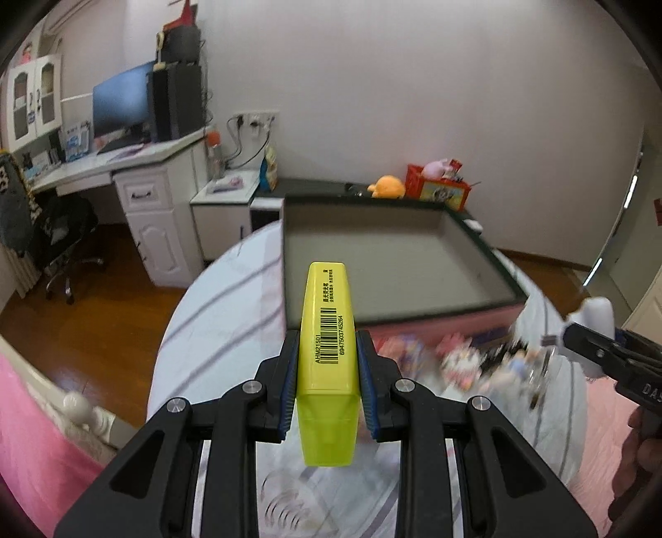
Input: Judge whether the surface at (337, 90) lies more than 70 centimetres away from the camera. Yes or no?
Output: yes
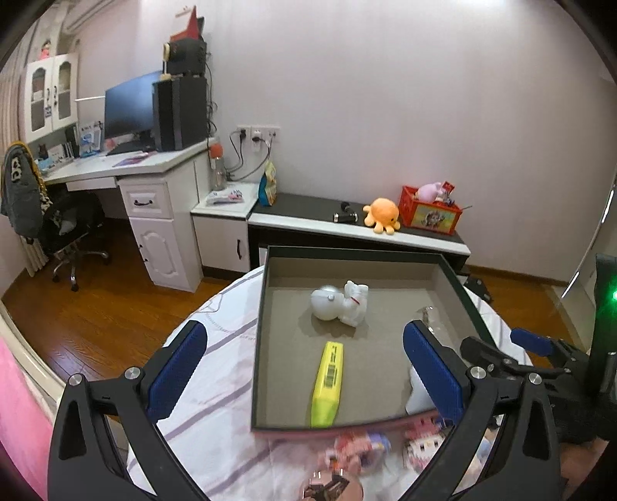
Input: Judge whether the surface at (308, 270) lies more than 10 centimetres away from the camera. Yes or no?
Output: yes
